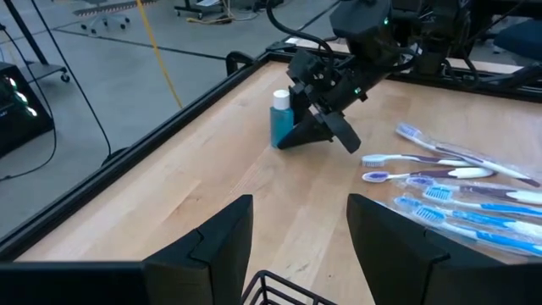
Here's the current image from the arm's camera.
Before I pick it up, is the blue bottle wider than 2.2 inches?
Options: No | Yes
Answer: No
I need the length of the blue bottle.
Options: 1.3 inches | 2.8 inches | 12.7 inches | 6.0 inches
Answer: 2.8 inches
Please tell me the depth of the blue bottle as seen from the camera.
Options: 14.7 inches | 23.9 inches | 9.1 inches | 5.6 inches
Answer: 14.7 inches
